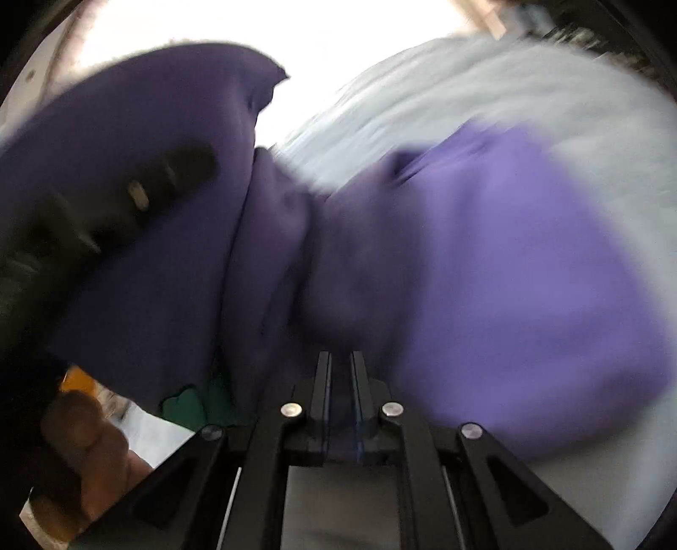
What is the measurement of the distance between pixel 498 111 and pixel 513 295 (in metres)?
0.265

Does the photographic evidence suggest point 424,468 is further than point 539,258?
No

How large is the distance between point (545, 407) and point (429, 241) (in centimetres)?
11.6

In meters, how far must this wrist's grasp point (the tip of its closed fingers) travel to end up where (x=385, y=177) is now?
0.149

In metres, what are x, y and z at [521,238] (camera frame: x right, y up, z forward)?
(0.108, 0.031, 0.124)

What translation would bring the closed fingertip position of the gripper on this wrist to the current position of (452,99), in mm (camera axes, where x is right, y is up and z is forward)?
(175, 336, 165)

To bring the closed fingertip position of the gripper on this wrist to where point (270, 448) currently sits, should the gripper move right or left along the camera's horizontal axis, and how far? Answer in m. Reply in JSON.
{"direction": "left", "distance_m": 0.018}

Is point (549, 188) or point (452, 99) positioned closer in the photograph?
point (549, 188)

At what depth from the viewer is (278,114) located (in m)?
1.106

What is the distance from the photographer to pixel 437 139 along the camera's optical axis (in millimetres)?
269

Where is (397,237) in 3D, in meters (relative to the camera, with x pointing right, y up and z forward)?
(0.037, 0.034, 0.161)

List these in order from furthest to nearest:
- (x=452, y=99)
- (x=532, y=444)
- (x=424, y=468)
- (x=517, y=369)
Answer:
(x=452, y=99) > (x=517, y=369) > (x=532, y=444) > (x=424, y=468)

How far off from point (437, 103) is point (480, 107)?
0.099m

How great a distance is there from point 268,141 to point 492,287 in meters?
1.475

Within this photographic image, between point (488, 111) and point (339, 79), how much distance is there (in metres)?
1.101

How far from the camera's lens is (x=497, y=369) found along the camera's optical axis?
0.107m

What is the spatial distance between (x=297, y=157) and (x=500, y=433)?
70.9 centimetres

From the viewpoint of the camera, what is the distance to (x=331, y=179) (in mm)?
402

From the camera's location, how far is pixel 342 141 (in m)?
0.473

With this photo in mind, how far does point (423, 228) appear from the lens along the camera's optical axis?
0.157 meters

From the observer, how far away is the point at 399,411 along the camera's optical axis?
0.232ft

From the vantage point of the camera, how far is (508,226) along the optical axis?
132 mm

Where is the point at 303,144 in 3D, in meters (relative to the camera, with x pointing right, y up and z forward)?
(-0.106, 0.434, 0.674)

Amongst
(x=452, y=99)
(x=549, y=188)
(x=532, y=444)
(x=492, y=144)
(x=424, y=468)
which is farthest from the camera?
(x=452, y=99)

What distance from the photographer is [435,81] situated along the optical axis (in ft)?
1.205

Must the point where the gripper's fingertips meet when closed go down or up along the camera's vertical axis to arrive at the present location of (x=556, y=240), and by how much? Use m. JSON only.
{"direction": "up", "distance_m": 0.066}

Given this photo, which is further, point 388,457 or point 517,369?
point 517,369
